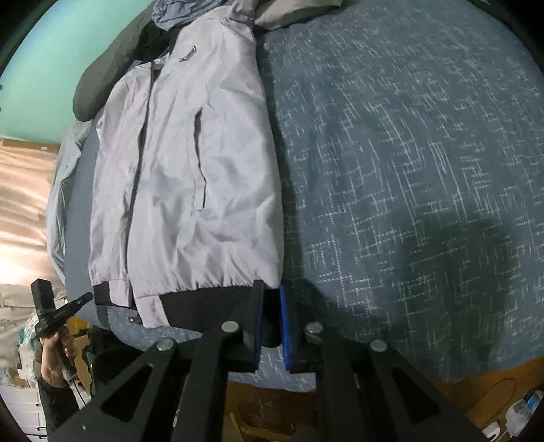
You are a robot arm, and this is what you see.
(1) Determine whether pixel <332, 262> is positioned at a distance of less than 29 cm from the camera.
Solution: yes
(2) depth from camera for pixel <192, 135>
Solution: 21.8 cm
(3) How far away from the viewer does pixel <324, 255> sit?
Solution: 12.7 cm
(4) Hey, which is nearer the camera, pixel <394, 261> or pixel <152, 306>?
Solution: pixel <394, 261>
